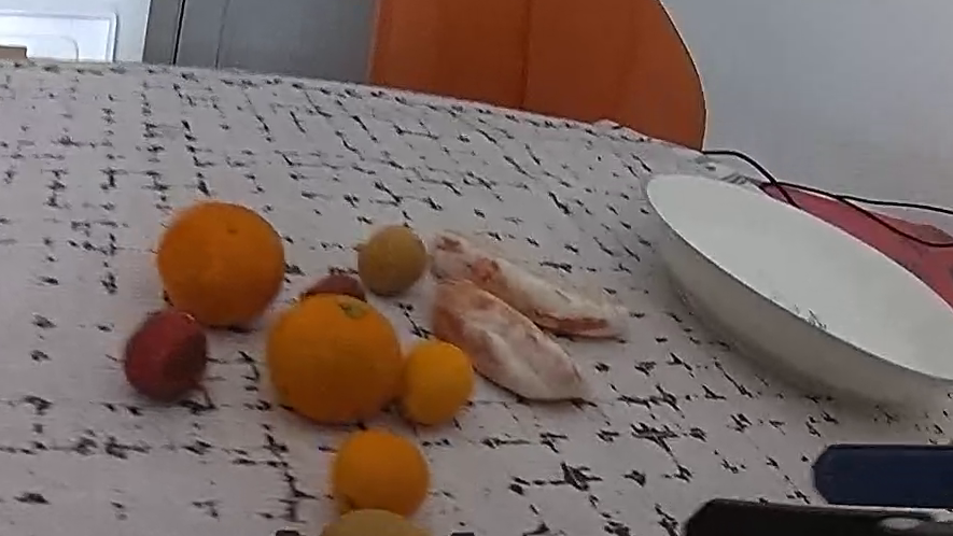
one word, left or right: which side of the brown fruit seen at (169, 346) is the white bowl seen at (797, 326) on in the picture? Right.
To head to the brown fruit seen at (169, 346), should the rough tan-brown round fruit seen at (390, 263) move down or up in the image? Down.
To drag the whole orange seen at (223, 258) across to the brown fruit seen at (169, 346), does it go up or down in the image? Down.
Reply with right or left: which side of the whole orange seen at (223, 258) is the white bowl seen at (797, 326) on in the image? Right.
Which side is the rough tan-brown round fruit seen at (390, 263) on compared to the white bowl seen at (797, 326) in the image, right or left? Left.
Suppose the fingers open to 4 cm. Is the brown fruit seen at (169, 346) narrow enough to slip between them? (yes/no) Yes.
